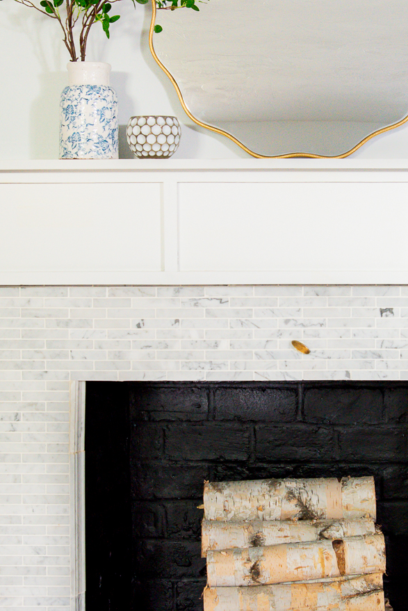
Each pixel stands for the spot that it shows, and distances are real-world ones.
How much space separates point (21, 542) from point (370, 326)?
1.04m

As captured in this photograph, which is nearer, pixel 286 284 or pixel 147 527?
pixel 286 284

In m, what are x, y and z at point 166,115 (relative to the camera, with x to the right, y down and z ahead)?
(-0.09, -0.50, 2.15)

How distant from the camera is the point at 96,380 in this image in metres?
2.09

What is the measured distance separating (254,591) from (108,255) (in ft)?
3.13

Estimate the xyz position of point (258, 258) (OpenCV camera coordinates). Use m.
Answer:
(0.14, -0.11, 1.95)

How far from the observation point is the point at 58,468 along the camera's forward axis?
6.69 ft

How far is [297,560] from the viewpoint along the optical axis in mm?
2080

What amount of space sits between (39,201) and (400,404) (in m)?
1.16

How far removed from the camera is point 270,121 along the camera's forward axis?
2085 mm

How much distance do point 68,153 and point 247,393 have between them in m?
0.86

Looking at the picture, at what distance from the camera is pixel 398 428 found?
2.32 meters

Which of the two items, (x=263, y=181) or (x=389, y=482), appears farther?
(x=389, y=482)

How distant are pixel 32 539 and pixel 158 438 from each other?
1.68 ft

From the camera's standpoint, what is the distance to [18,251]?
202 cm

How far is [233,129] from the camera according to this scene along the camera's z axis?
210 centimetres

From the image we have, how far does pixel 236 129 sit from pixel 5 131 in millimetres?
609

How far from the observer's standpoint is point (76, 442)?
2037 mm

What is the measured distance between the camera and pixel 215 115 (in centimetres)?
210

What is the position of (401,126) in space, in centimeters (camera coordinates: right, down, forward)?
(52, -47, 209)
